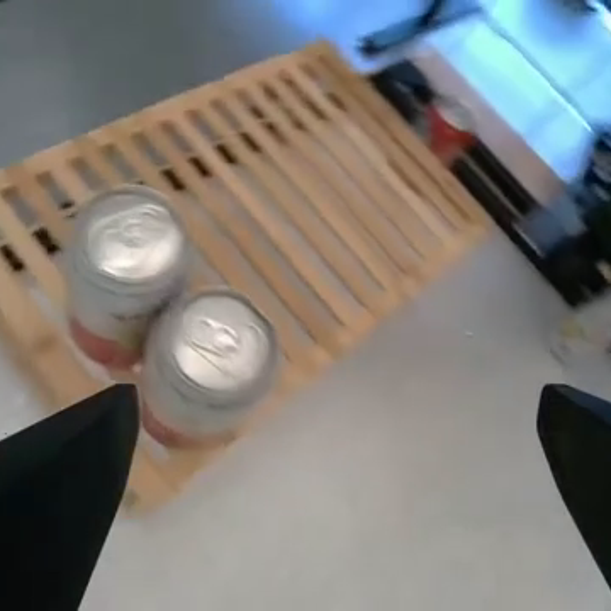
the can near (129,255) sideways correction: 8.2cm to the left.
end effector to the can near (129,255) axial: 15.2cm.
